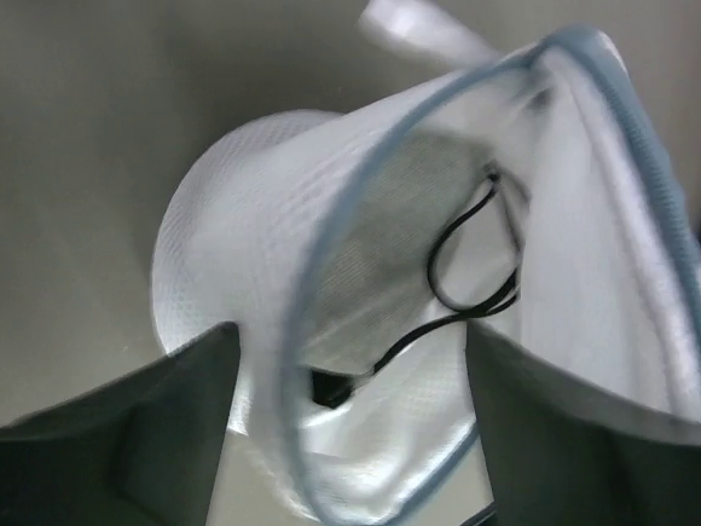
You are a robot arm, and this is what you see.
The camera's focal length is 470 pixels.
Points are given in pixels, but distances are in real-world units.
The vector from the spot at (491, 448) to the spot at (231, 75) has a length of 190 mm.
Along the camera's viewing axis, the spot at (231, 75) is 219 mm out.
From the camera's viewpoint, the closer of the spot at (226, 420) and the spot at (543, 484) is the spot at (543, 484).
